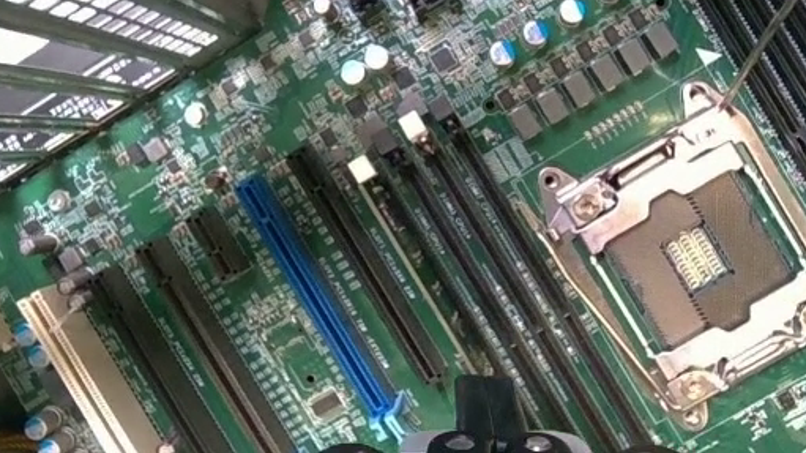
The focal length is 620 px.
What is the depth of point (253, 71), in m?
0.22
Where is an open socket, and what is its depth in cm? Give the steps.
Location: (710, 254)
Opposite edges: (636, 152), (760, 369)
Span in pixels = sqrt((760 - 636)^2 + (369 - 152)^2) = 250 px
Real span ≈ 8.3 cm
Distance from the camera = focal length * real span / span in pixels = 620 * 8.3 / 250 = 20.6 cm
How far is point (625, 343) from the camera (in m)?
0.20
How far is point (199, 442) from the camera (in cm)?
21.1
